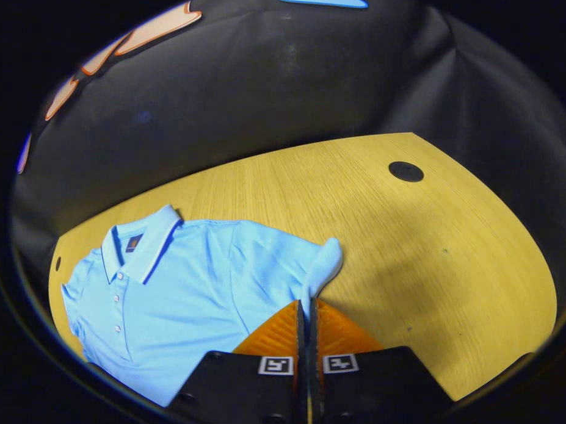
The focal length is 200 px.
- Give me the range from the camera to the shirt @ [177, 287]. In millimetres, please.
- It's 163 mm away.
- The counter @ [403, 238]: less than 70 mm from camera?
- no
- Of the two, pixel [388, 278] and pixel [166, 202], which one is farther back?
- My answer is pixel [166, 202].
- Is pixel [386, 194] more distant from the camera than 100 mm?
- yes
